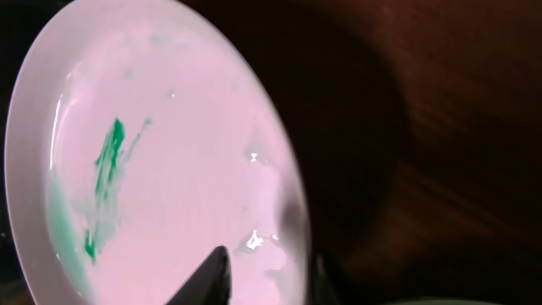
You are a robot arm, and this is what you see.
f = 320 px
From this vantage point, how far off is pixel [204, 236], in inches? Use a full sentence.
Measured from the camera, pixel [204, 236] is 5.2 inches away.

Could you estimate how far pixel [436, 248] is from the camera, in inches? Use a full sentence.
Pixel [436, 248] appears at a camera distance of 5.3 inches.

Calculate the distance from pixel [343, 153] to pixel [204, 236]. Use inches. Use a full sentence.
distance from pixel [343, 153] to pixel [204, 236] is roughly 2.8 inches

